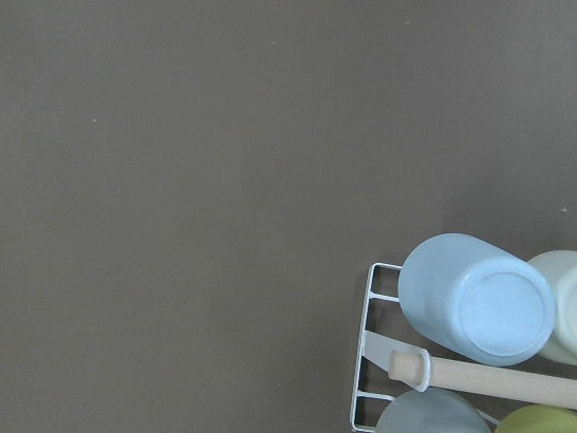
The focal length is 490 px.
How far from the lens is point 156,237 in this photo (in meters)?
0.411

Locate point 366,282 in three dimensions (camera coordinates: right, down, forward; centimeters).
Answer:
(6.5, 5.5, 40.6)

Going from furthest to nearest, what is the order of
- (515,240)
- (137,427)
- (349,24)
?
(349,24)
(515,240)
(137,427)

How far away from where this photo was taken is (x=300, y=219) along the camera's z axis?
1.361ft

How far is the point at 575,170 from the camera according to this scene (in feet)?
1.401

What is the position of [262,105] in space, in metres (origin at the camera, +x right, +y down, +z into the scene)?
(-0.023, -0.097, 0.434)

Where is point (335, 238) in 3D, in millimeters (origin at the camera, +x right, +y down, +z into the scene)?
(40, 18, 412)

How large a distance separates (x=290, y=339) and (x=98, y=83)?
0.901 feet

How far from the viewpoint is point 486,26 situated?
0.451 m

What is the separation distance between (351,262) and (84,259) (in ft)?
0.723

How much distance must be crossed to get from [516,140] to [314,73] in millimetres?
188

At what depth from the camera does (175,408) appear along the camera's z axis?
386 millimetres

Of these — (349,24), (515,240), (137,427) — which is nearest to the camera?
(137,427)

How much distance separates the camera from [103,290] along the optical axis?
0.402 m

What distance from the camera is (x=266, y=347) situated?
0.395 meters

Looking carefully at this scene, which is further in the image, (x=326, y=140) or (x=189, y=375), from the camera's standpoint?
(x=326, y=140)

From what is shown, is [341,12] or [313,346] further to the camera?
[341,12]

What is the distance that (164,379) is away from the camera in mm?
390

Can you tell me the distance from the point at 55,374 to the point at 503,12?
1.640ft

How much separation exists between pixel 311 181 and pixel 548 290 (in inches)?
8.52

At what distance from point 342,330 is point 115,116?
0.265 meters

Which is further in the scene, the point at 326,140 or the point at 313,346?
the point at 326,140

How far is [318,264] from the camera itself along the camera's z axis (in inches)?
16.06
